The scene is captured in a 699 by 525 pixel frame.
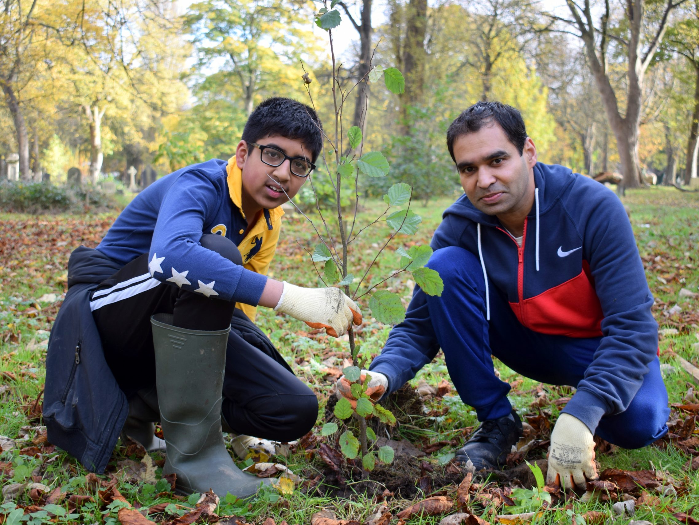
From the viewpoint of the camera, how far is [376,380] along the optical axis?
6.27 feet

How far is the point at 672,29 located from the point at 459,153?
62.9 ft

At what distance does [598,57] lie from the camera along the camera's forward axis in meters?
16.8

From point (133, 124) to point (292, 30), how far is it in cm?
1728

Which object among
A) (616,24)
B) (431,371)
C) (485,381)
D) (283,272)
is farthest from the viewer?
(616,24)

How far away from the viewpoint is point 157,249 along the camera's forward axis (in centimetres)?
170

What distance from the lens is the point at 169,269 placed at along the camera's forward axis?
1.66 m

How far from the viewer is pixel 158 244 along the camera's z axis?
1714mm

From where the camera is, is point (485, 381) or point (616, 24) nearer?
point (485, 381)

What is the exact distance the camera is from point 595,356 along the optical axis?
1811 mm

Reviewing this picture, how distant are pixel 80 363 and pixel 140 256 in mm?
433

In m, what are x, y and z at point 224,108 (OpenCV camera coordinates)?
(-4.94, -6.08, 21.08)

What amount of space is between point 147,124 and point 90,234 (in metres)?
26.6

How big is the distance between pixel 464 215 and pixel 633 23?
17.0 meters

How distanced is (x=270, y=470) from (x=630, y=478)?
1.24m

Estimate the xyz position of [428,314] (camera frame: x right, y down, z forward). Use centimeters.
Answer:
(33, 21, 220)

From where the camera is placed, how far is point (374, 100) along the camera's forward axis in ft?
78.9

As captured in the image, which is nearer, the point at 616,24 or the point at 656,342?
the point at 656,342

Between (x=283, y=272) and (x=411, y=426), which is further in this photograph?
(x=283, y=272)

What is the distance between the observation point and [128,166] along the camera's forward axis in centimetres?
4511

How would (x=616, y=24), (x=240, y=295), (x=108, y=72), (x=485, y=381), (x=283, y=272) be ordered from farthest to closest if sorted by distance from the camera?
(x=616, y=24)
(x=108, y=72)
(x=283, y=272)
(x=485, y=381)
(x=240, y=295)

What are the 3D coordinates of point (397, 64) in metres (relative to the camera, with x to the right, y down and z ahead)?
(1.60, -6.60, 17.91)

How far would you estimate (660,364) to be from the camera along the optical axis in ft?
9.48
